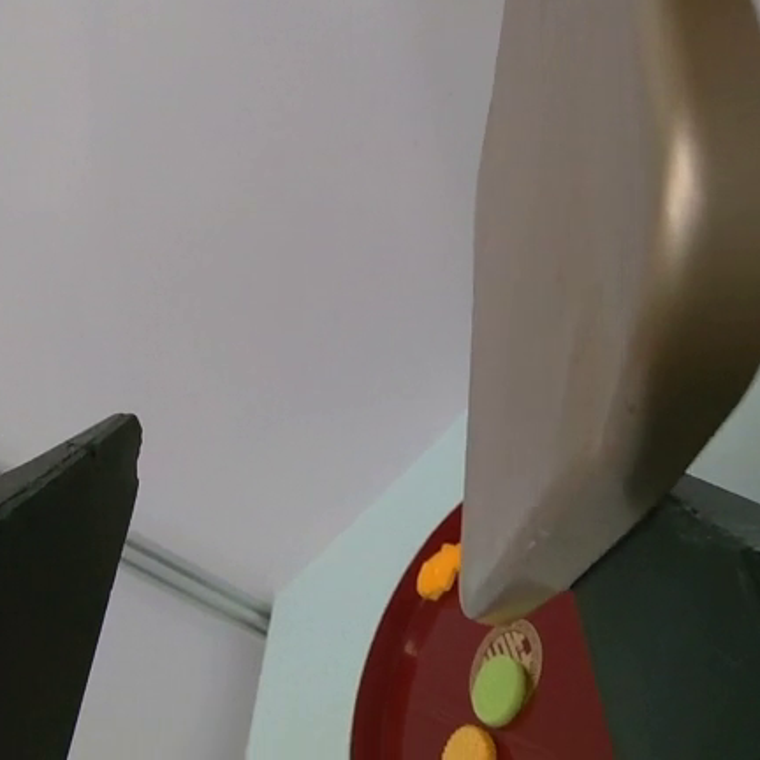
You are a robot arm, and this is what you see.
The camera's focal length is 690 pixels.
(1) Is the separation between the green cookie and the tool tip below 20 centimetres? (yes/no)
Solution: No.
